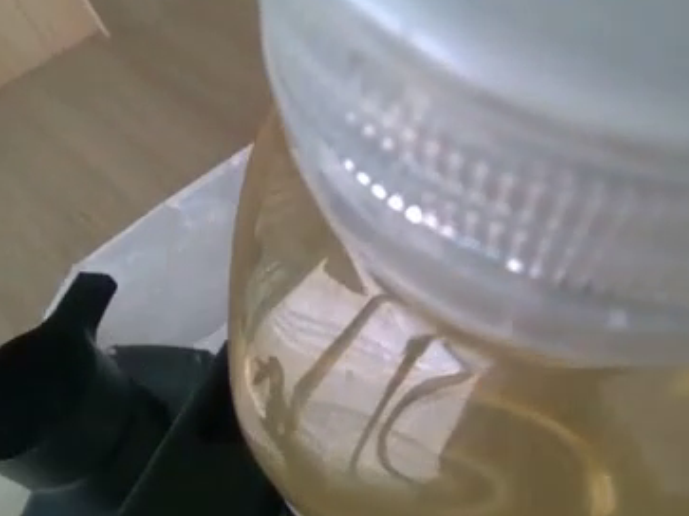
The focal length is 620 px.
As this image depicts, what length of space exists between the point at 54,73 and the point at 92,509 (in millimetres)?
432

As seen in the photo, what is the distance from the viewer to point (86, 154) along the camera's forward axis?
16.73 inches

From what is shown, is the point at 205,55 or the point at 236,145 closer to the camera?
the point at 236,145

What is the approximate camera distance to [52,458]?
0.450ft

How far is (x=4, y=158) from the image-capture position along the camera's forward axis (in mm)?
440

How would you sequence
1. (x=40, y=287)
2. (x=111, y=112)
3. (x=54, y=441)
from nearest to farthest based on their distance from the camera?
(x=54, y=441)
(x=40, y=287)
(x=111, y=112)

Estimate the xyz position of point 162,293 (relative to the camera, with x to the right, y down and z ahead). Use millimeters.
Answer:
(-78, 16, 282)

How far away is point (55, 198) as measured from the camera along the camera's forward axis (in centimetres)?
40.0

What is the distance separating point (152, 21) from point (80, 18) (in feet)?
0.167

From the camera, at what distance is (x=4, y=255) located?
1.233 feet

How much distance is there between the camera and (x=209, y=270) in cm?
28.5

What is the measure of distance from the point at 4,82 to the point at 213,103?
0.576 ft

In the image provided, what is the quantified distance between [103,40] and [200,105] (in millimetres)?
138

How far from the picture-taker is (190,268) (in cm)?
28.5

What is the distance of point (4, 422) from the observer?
0.450 ft

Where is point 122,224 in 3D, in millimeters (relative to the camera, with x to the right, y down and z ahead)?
(-124, -18, 371)

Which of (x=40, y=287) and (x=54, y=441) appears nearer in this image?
(x=54, y=441)
